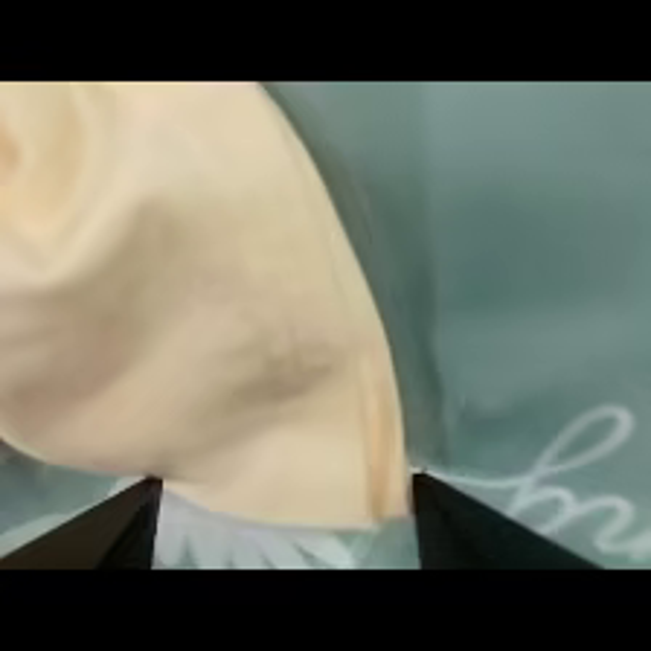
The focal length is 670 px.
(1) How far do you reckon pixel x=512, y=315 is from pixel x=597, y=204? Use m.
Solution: 0.029 meters
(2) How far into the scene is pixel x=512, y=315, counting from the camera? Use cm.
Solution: 14.7 centimeters
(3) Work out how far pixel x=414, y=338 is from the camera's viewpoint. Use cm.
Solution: 16.2 centimeters
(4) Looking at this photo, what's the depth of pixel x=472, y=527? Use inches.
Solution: 6.1 inches
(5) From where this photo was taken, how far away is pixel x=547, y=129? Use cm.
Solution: 12.8 centimeters
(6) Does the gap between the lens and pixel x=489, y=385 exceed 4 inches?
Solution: yes
